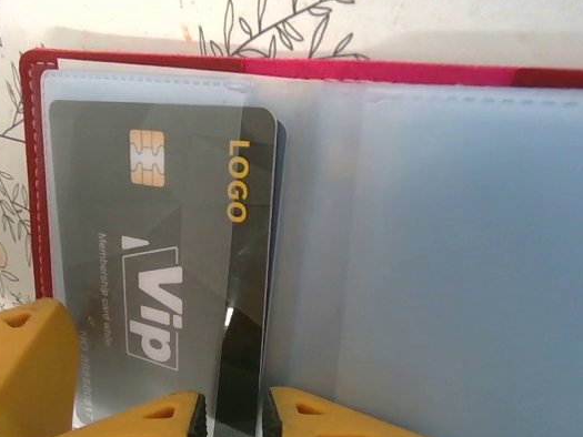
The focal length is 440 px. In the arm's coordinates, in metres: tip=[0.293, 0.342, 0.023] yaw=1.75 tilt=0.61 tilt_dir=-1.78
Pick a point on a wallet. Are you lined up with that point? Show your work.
Wallet: pixel (33, 186)
Going straight down, the gripper lands at: (238, 408)
Gap right in the image ≈ -0.067 m
Gap up in the image ≈ 0.045 m
Image right, in the arm's axes = (cos(yaw), sin(yaw)) = (cos(1.75), sin(1.75)) = (-0.178, 0.984)
Image up, in the arm's axes = (-sin(yaw), cos(yaw)) = (-0.984, -0.178)
Move = gap right · image right + gap up · image up = -0.067 · (-0.178, 0.984) + 0.045 · (-0.984, -0.178) = (-0.032, -0.074) m
New position = tip + move = (0.293, 0.342) + (-0.032, -0.074) = (0.261, 0.268) m
Distance to move = √((-0.032)² + (-0.074)²) = 0.081 m
Lined up (within 0.02 m)? 0.081 ≥ 0.02, so no
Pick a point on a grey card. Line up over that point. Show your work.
Grey card: pixel (160, 209)
Going straight down, the gripper lands at: (238, 408)
Gap right in the image ≈ -0.017 m
Gap up in the image ≈ 0.043 m
Image right, in the arm's axes = (cos(yaw), sin(yaw)) = (cos(1.75), sin(1.75)) = (-0.178, 0.984)
Image up, in the arm's axes = (-sin(yaw), cos(yaw)) = (-0.984, -0.178)
Move = gap right · image right + gap up · image up = -0.017 · (-0.178, 0.984) + 0.043 · (-0.984, -0.178) = (-0.039, -0.024) m
New position = tip + move = (0.293, 0.342) + (-0.039, -0.024) = (0.254, 0.318) m
Distance to move = √((-0.039)² + (-0.024)²) = 0.046 m
Lined up already (within 0.02 m)? 0.046 ≥ 0.02, so no
